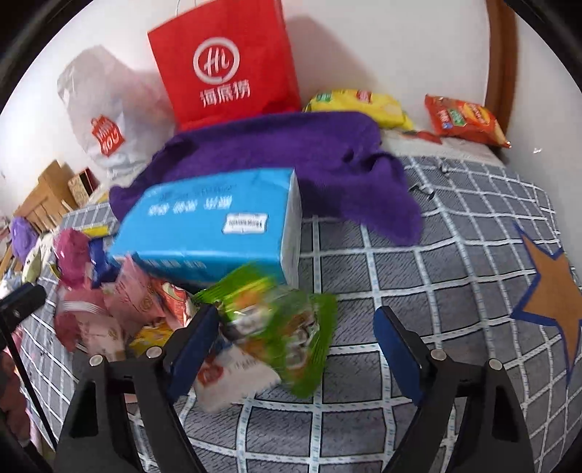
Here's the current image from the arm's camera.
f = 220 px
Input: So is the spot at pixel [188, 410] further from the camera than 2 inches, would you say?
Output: Yes
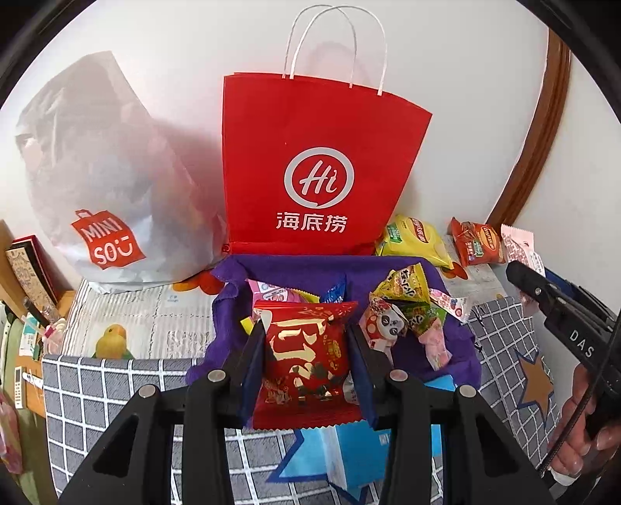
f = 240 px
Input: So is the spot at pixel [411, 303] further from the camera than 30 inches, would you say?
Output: No
